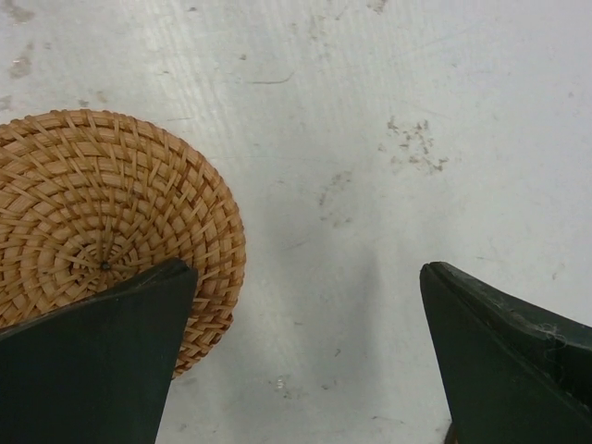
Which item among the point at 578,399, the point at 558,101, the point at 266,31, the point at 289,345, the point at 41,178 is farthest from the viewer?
the point at 558,101

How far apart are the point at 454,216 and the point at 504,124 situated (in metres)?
0.055

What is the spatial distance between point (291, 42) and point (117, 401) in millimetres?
137

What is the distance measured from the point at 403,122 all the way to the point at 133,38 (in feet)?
0.378

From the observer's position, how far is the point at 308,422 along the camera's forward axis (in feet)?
0.622

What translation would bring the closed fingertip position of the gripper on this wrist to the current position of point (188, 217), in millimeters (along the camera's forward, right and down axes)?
(1, -43, -20)

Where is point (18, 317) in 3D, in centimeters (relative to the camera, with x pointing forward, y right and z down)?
(13.8, -9.4, 3.2)

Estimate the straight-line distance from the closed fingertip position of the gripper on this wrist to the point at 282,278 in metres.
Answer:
0.027

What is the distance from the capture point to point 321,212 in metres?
0.176

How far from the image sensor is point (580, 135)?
221 millimetres

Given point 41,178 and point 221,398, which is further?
point 221,398

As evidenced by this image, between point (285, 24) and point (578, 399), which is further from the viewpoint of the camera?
point (285, 24)

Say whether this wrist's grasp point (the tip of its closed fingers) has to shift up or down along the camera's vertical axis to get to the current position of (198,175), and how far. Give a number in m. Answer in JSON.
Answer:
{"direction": "up", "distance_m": 0.035}

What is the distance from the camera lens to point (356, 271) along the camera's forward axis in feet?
0.609

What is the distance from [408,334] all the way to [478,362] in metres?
0.105

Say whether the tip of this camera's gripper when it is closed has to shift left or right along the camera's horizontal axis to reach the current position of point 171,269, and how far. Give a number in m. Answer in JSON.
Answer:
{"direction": "left", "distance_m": 0.045}

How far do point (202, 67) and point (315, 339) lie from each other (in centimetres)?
12.5

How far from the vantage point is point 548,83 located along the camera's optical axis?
208 millimetres

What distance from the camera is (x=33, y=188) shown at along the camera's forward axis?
0.134 m

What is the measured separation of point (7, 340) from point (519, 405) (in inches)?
3.84

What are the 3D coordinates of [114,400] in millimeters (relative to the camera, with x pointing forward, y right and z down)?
(95, -42, 42)

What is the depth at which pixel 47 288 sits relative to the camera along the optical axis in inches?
5.46

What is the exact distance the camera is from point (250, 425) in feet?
0.589

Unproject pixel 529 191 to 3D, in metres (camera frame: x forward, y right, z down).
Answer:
(0.215, 0.129, -0.017)

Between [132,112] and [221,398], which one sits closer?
[132,112]

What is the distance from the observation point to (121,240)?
14.5 cm

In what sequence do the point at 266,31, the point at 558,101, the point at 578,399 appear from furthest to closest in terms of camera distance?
1. the point at 558,101
2. the point at 266,31
3. the point at 578,399
